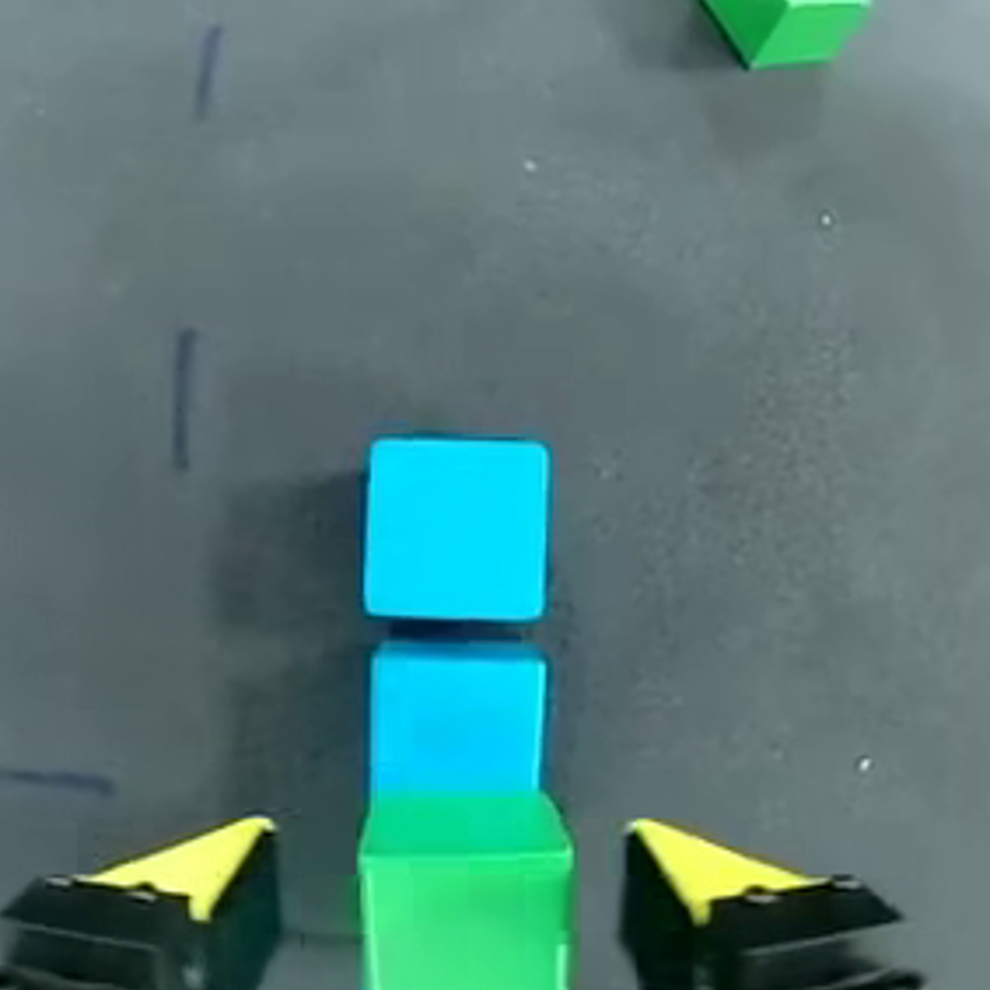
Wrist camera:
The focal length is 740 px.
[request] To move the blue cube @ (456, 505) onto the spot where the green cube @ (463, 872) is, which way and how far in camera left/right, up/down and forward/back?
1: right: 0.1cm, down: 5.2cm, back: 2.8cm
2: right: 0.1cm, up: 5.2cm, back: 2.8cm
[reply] 1: right: 0.1cm, down: 5.2cm, back: 2.8cm
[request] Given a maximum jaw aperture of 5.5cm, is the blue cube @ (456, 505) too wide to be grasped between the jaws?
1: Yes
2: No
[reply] 2: No
